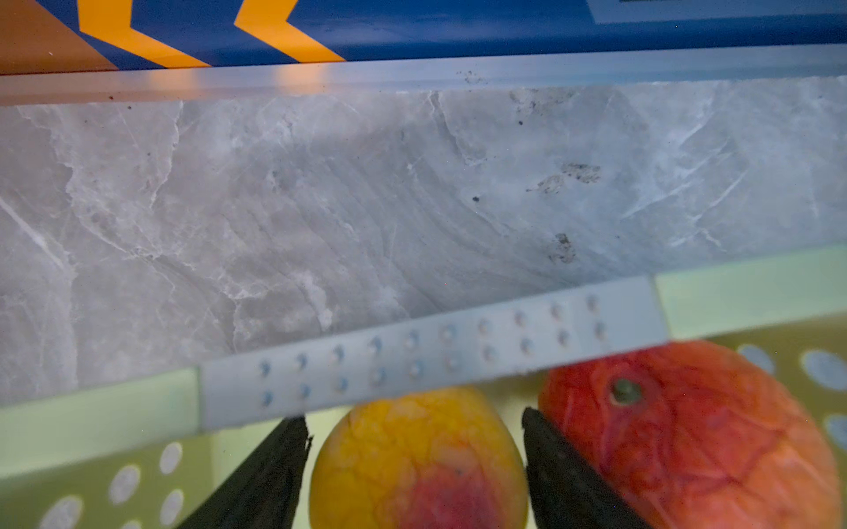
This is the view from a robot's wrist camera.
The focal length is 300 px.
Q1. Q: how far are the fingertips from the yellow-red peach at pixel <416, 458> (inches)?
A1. 0.9 in

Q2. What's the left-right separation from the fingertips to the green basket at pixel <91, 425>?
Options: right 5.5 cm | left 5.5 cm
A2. left 5.5 cm

